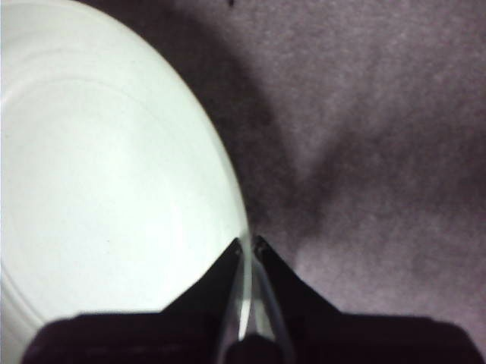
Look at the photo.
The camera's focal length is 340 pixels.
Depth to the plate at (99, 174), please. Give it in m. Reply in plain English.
It's about 0.164 m away.
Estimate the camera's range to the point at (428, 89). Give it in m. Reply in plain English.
Close to 0.114 m.
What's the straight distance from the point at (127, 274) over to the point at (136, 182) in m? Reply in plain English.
Around 0.048 m, point to point.
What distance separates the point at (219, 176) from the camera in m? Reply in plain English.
It's roughly 0.141 m from the lens.
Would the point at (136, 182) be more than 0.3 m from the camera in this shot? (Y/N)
N.
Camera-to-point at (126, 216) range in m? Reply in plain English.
About 0.164 m.
